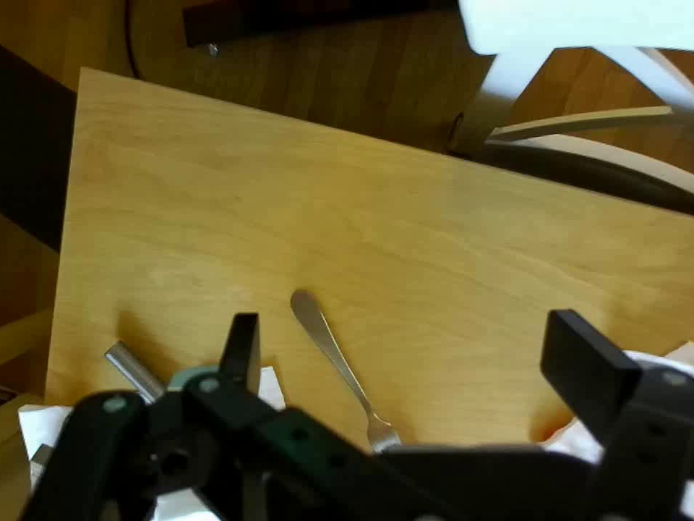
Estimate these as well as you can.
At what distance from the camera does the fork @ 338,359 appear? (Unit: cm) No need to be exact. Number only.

48

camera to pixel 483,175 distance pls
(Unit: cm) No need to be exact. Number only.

43

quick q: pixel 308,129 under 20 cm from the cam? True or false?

false

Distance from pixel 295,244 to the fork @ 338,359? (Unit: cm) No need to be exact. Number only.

11

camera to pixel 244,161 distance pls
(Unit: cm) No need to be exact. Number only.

46

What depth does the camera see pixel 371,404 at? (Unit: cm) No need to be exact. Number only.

50

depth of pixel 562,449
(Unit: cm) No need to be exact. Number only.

47

